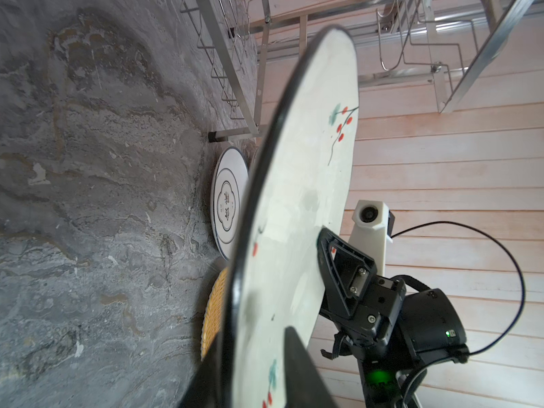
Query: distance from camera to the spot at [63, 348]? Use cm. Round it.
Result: about 15 cm
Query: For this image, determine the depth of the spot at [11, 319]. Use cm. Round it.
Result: about 12 cm
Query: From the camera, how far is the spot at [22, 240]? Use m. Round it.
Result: about 0.13 m
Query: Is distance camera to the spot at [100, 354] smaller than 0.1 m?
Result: no
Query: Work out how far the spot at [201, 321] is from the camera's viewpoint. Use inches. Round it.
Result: about 13 in
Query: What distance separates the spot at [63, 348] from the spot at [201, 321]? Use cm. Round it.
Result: about 21 cm
